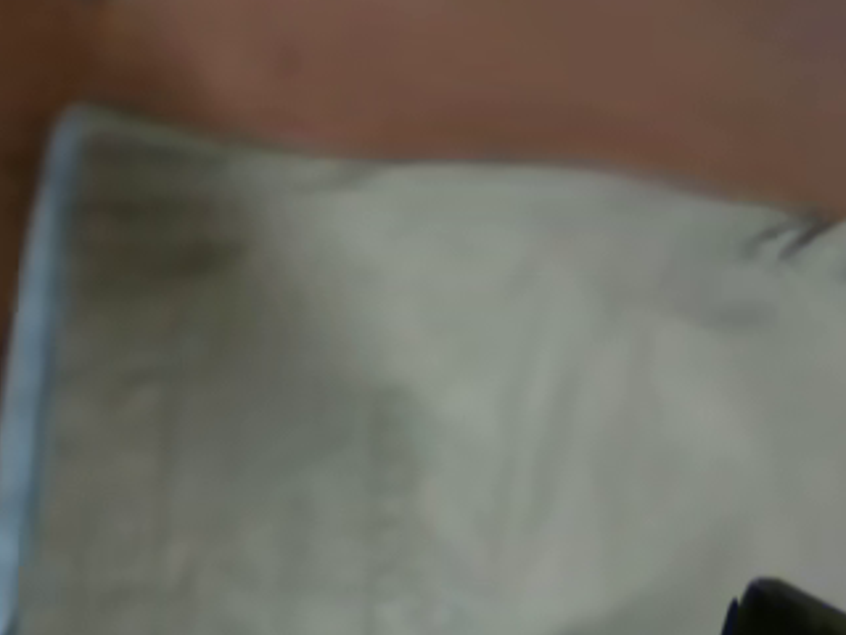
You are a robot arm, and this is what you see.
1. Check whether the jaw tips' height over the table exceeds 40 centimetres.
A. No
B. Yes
A
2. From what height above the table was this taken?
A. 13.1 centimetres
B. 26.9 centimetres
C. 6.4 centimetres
B
